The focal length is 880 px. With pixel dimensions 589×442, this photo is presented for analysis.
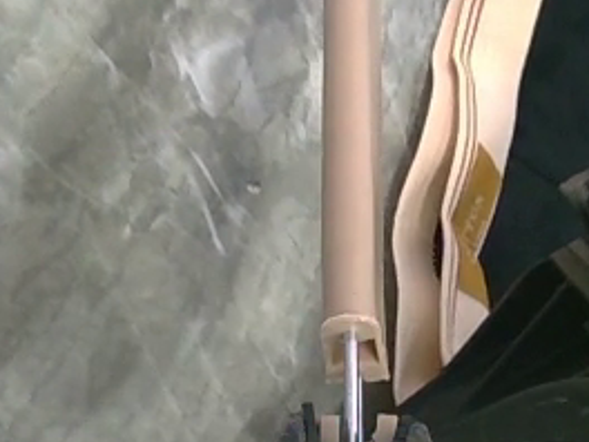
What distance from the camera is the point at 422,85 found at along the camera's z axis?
31.2 centimetres

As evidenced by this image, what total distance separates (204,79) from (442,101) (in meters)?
0.089

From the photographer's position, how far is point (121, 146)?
0.248 meters

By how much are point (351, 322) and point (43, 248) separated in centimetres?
11.4

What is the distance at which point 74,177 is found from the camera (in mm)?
240

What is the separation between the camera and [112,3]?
0.823 ft

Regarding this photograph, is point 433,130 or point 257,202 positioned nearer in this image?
point 257,202

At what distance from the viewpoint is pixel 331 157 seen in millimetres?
163

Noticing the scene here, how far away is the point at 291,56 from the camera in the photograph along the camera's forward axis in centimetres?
28.2

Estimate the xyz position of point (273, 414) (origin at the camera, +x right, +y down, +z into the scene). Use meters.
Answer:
(-0.006, 0.060, 0.268)

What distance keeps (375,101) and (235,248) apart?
0.105m

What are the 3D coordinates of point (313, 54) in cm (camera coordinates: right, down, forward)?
(0.7, -5.2, 28.7)

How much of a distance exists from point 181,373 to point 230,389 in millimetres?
17

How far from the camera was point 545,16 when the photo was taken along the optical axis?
339mm

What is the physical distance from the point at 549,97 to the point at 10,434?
0.760 ft

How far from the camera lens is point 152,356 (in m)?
0.248

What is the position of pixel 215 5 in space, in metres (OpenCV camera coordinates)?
(-0.022, -0.062, 0.269)

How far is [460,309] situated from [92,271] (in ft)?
0.422

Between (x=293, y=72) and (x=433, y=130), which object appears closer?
(x=293, y=72)

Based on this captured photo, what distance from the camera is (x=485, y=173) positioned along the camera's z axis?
12.36 inches
